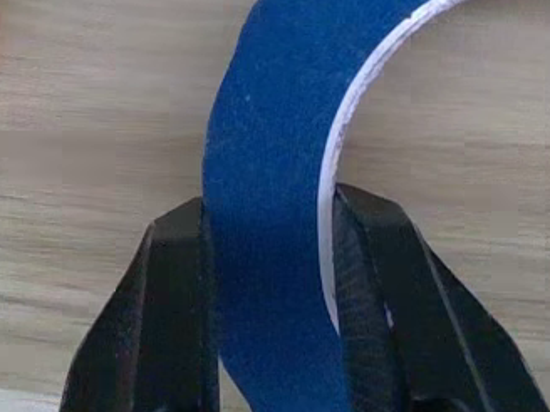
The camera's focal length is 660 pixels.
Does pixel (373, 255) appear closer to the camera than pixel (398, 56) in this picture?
Yes.
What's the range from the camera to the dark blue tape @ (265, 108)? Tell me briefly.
The dark blue tape @ (265, 108) appears at a camera distance of 9.6 centimeters.
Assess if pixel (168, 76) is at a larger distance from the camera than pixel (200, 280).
Yes.
